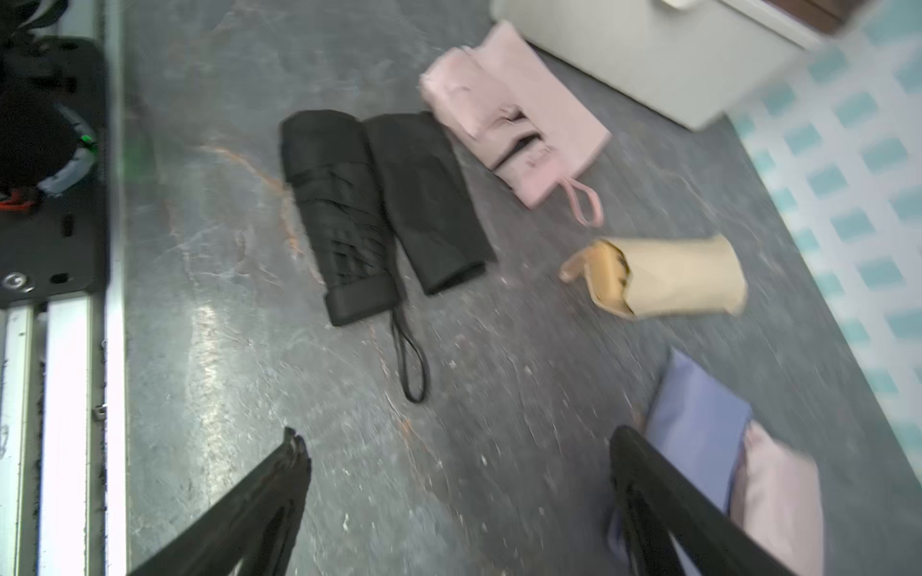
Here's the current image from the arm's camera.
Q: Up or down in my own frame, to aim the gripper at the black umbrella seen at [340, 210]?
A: Up
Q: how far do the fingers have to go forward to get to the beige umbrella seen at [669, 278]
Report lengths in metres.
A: 0.208 metres
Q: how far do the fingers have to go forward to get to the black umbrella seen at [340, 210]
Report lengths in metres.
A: 0.175 metres
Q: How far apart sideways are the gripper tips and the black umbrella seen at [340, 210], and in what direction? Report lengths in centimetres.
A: Left by 8.7 centimetres
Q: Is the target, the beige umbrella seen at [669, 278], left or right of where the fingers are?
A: Right
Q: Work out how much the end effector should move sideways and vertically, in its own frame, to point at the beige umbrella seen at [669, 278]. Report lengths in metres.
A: Right by 0.199 metres; down by 0.046 metres
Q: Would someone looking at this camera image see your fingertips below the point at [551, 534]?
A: No
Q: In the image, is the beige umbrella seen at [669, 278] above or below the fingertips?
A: Above
